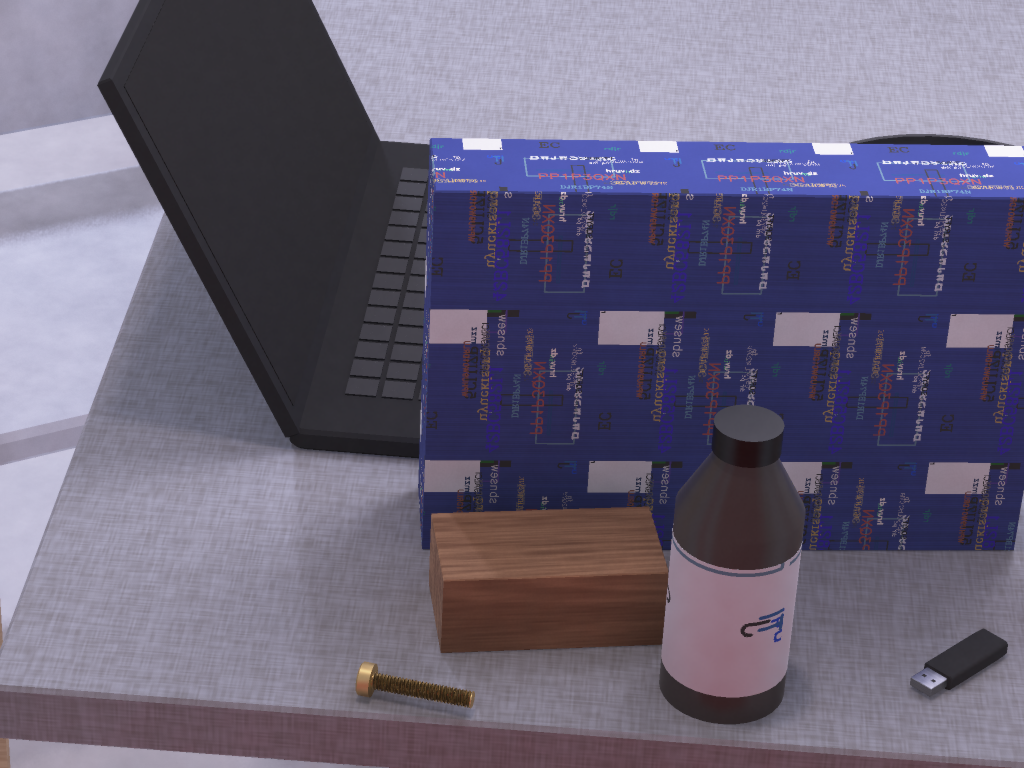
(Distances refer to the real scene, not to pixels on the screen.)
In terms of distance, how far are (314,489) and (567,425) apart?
5.80 inches

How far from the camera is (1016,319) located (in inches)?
50.62

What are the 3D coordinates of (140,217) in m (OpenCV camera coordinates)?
(-0.346, -0.155, 2.586)

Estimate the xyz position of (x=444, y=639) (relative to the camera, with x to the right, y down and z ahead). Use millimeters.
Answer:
(-31, 116, 1257)

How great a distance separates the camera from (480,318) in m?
1.27

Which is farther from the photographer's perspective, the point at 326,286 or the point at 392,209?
the point at 392,209

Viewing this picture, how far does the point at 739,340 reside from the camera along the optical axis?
4.207 ft

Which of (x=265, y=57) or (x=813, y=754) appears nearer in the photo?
(x=813, y=754)

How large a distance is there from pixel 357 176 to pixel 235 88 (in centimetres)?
16.8

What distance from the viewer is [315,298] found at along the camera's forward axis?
1483mm

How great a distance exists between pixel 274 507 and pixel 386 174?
345mm

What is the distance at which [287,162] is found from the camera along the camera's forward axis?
4.948 feet

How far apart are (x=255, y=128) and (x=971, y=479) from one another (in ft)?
1.40

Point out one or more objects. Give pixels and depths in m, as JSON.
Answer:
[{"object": "block", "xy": [547, 579], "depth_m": 1.247}, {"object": "plug", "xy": [959, 662], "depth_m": 1.260}]

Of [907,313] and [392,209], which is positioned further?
[392,209]

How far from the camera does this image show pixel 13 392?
2.31 m

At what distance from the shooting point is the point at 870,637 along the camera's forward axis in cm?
128.7

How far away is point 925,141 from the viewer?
1592mm
